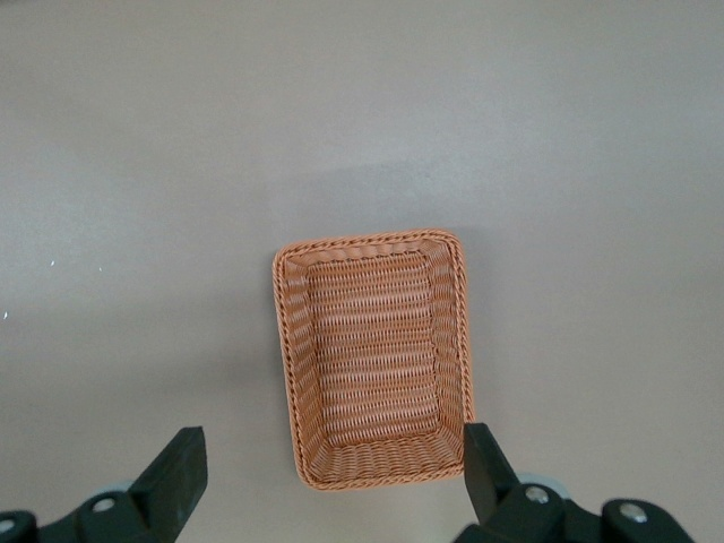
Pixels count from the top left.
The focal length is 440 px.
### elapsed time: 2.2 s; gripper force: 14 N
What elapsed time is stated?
2.2 s

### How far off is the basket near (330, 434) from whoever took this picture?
64.4 centimeters

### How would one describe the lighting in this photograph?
The lighting is soft and diffuse, with faint shadows and a gentle sheen on the surface.

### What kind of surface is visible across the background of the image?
A plain, smooth grey surface

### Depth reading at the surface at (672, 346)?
64.0 centimeters

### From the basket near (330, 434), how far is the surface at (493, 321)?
29.0 centimeters

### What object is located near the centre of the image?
An empty woven basket

